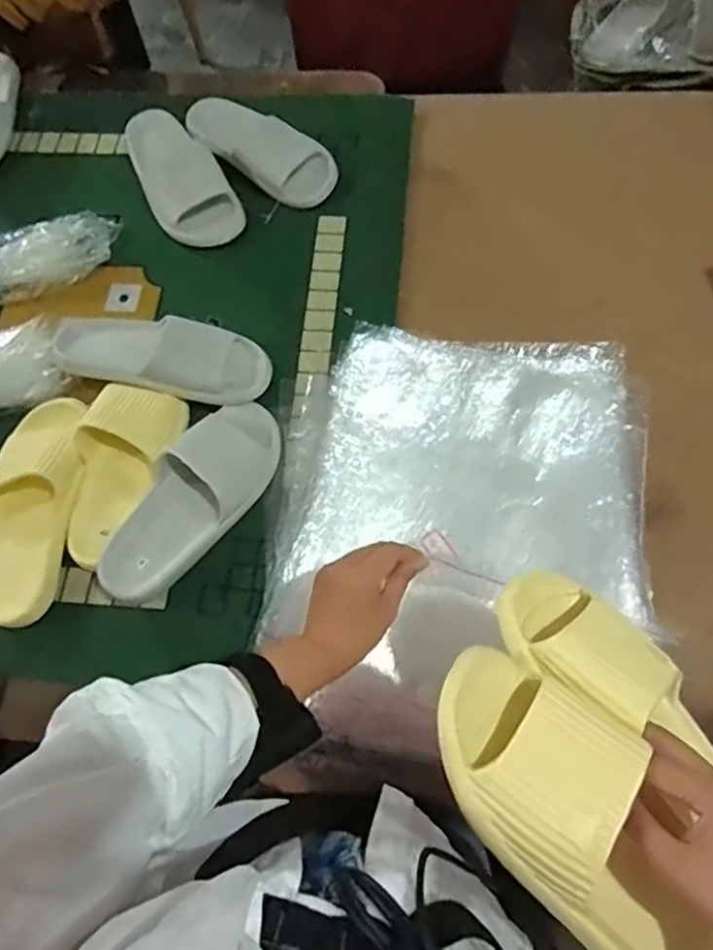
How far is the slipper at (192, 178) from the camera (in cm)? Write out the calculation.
Opposite edges: (141, 111), (219, 247)
True size across the line of sight ~ 22.2 cm
Size in pixels = sqrt((219 - 141)**2 + (247 - 111)**2) = 157 px
Focal length ~ 630 px
Distance = focal length * true size / size in pixels = 630 * 22.2 / 157 = 89.1 cm
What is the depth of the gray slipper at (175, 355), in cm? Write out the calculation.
Opposite edges: (55, 330), (271, 377)
True size across the line of sight ~ 27.0 cm
Size in pixels = sqrt((271 - 55)**2 + (377 - 330)**2) = 221 px
Distance = focal length * true size / size in pixels = 630 * 27.0 / 221 = 77.0 cm
